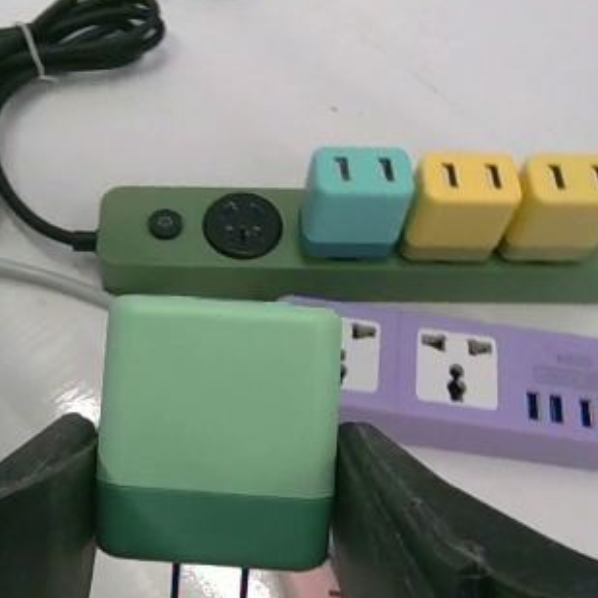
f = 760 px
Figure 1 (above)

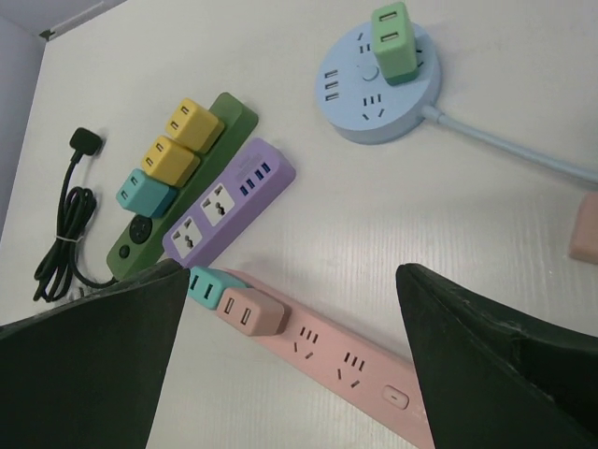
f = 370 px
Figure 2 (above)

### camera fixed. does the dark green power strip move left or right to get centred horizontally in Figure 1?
right

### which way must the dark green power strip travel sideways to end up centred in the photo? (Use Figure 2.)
right

